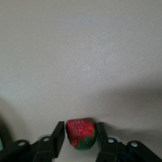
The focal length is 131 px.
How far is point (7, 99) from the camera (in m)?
0.197
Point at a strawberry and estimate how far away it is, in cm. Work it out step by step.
Location: (80, 136)
Opposite edges: (67, 136), (96, 132)
Apparent span = √((96 − 67)² + (136 − 132)²) = 29 px
True span ≈ 3.1 cm
Depth = focal length × true span ÷ apparent span = 131 × 3.1 ÷ 29 = 14.0 cm
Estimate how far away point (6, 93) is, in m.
0.197
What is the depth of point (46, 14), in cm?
17.0
